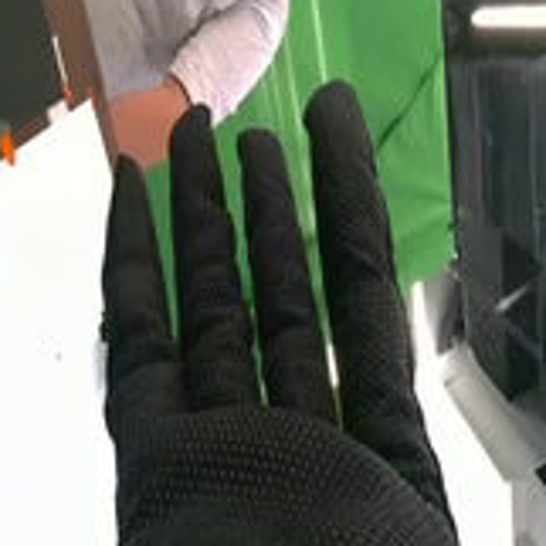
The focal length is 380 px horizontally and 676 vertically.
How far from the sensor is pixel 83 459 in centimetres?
27.3

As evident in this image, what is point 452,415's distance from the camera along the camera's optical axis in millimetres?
3374

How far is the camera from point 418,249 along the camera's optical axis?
167.3 cm

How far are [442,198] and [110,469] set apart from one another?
1.596 meters

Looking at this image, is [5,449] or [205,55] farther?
[205,55]

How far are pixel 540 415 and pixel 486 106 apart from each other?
1490 mm

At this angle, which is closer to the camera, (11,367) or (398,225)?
(11,367)

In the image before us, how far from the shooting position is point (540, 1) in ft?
6.504

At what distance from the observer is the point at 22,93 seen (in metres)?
0.277

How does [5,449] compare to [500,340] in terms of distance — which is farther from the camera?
[500,340]

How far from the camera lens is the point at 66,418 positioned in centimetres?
25.9

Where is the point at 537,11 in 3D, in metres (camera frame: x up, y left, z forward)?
(0.710, -1.275, 1.866)

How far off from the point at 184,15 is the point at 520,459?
3.104 meters

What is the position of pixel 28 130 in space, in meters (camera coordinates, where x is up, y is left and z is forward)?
(0.060, 0.184, 0.277)

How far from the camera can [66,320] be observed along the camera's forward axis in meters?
0.282

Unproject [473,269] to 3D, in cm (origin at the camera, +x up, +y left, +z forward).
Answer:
(1.6, -149.3, 291.7)

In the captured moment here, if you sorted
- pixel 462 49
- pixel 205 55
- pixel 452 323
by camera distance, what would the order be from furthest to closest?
pixel 452 323
pixel 462 49
pixel 205 55

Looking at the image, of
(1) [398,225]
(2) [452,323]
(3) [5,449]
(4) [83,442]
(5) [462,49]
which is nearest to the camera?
(3) [5,449]

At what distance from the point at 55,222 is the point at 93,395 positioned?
83 mm

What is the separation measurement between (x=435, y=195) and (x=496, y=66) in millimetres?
1036

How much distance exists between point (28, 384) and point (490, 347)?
3572mm

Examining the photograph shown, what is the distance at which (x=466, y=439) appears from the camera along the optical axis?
3209 mm

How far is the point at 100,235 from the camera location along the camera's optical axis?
1.236ft
